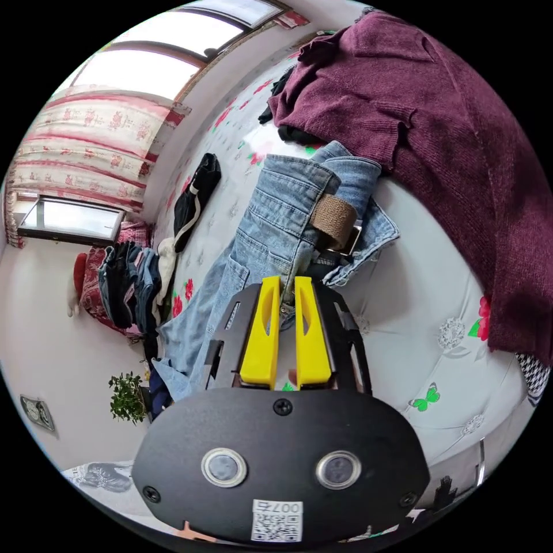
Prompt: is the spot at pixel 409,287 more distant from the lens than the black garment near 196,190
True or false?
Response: false

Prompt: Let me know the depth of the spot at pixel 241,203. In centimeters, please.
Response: about 45.5 cm

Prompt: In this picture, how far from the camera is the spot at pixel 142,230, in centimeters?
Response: about 178.1 cm

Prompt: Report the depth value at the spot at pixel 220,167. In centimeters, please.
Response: about 62.5 cm

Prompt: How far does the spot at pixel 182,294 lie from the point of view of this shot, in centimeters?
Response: about 71.2 cm

